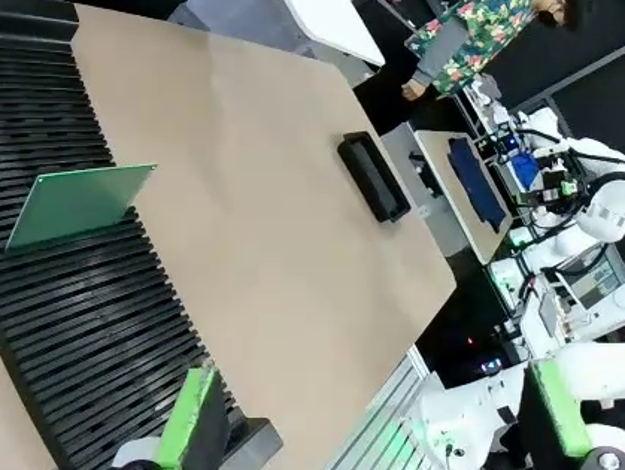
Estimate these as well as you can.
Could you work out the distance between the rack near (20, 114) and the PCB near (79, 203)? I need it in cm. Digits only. 11.3
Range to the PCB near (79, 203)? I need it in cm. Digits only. 38.3
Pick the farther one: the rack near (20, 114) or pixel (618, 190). pixel (618, 190)
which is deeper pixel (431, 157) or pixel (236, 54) pixel (431, 157)
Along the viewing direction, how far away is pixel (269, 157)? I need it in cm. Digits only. 77.8
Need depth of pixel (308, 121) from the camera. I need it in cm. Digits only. 95.5
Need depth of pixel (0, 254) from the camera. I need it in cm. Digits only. 34.6
